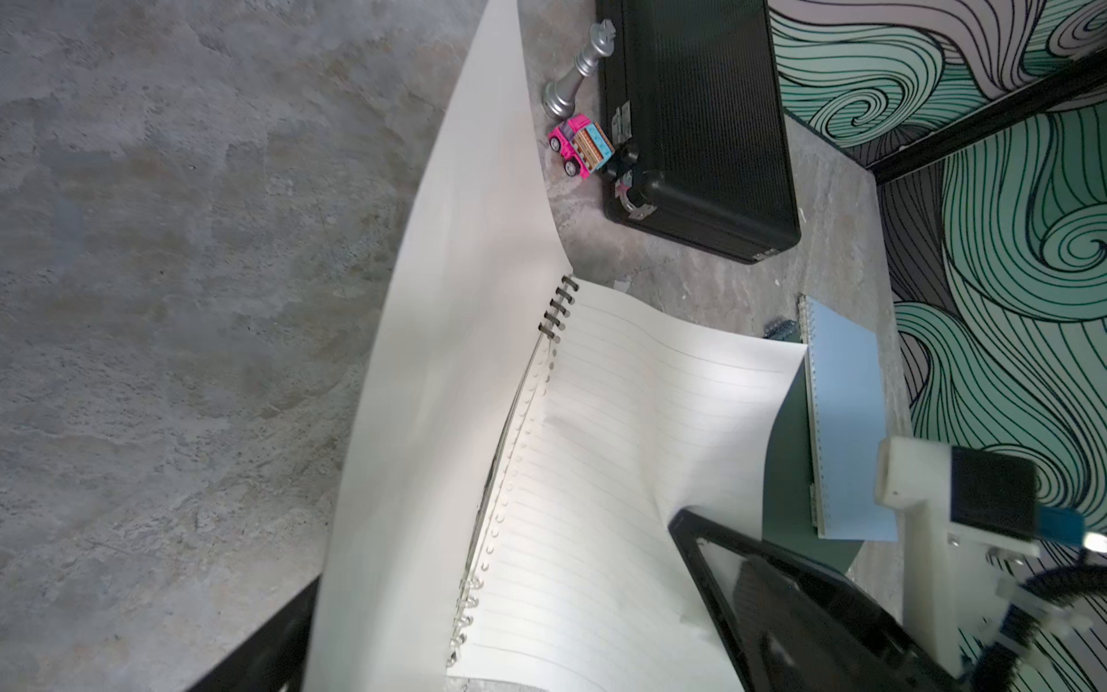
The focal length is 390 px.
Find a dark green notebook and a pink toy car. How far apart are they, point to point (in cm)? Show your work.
Dark green notebook: pixel (790, 474), depth ≈ 41.7 cm
Pink toy car: pixel (578, 140), depth ≈ 31.5 cm
Gap in the image plane ≈ 36.9 cm
Depth gap = 41.7 - 31.5 = 10.2 cm
Total distance = √(gap in the image plane² + depth gap²) = √(36.9² + 10.2²) = 38.3 cm
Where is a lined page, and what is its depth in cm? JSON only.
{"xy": [563, 604], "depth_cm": 24.8}
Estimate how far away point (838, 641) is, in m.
0.067
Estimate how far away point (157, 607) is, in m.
0.180
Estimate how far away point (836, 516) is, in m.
0.433
